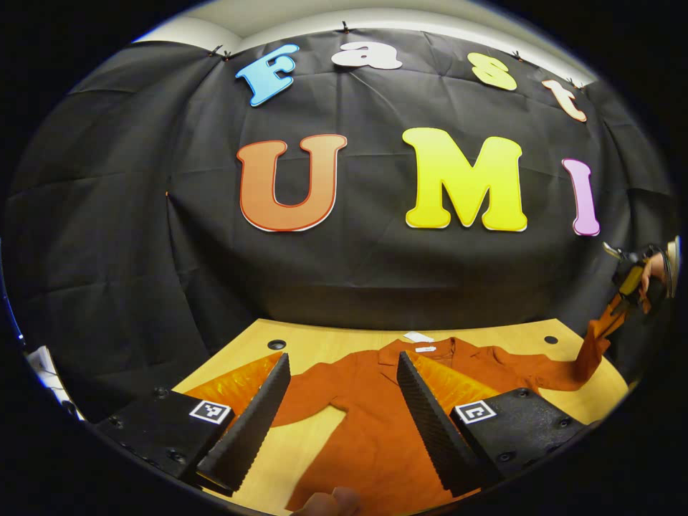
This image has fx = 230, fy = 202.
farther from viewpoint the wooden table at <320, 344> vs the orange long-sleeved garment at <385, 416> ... The wooden table.
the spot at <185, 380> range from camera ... 36.1 centimeters.
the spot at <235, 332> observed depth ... 73.7 centimeters.
